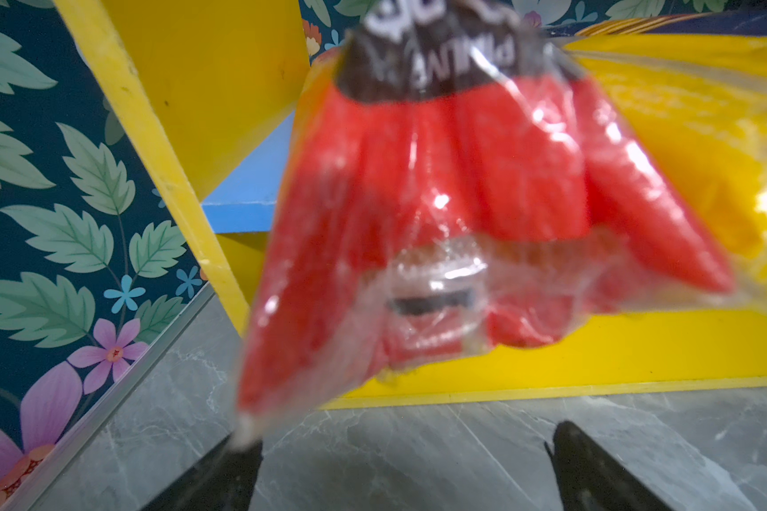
camera view, up or down, to get the fingers pointed at the red-ended pack
Options: up | down
-> up
Quick one: is the red-ended pack leftward of the tool tip?
Options: No | Yes
-> No
